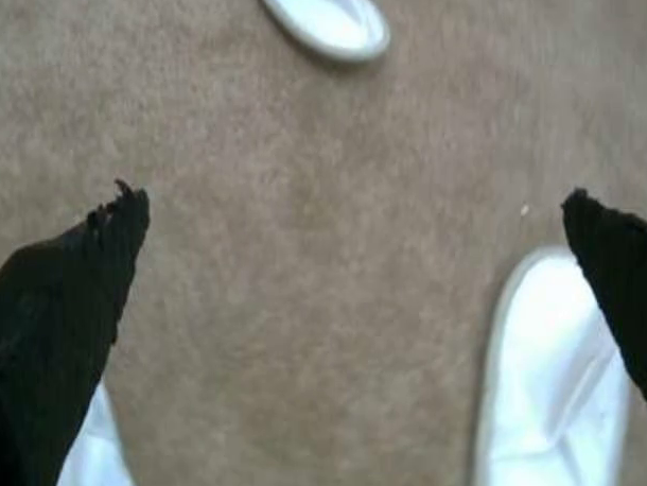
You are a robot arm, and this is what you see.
camera to pixel [347, 256] distance pls
Give it in millimeters. Reply in plain English. That's 378 mm.
Can you tell how far pixel [408, 135] is from the camera, in millimeters? Reply in plain English. Roughly 466 mm.
How far is pixel [416, 223] from where the picture was taken, in millimeters? Reply in plain English. 416 mm from the camera.
Checking: how far is pixel [32, 146] from pixel [416, 223], in millimeters? Reply in plain English. Roughly 278 mm in a straight line.
What distance separates pixel [435, 140] from the camera, in millimeters? Reply in plain English. The depth is 476 mm.
How far away from the viewer does pixel [578, 375] sit, in millimeters? Reply in plain English. The depth is 361 mm.
